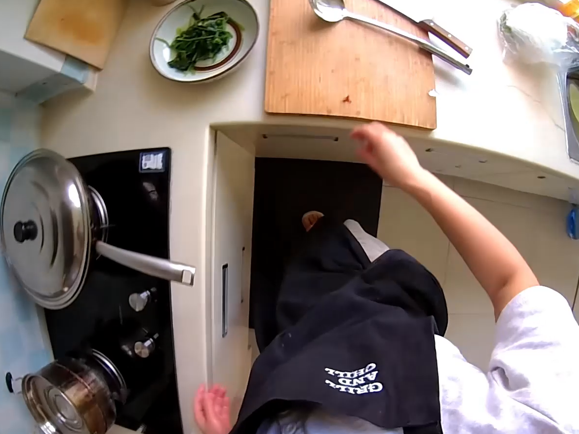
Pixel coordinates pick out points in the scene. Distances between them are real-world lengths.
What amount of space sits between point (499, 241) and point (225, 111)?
52.6 cm

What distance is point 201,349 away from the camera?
1.962 ft

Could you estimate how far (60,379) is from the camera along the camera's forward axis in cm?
44.9

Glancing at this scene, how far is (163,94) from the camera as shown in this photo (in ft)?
1.89

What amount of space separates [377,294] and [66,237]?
0.56 m

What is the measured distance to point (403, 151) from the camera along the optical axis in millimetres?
416

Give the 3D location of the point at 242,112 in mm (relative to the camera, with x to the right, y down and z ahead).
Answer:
(-89, -210, 567)

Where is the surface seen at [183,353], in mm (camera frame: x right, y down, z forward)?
(-240, 308, 603)

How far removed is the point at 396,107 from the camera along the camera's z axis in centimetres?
53.6

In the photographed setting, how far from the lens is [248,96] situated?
56.1 cm

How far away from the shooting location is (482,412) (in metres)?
0.12

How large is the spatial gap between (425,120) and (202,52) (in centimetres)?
46.6

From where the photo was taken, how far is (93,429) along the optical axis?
43.2cm

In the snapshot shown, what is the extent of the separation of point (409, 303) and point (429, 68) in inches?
18.42

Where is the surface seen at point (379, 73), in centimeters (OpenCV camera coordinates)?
(18.2, -28.8, 53.4)

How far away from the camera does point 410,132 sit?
1.844 feet
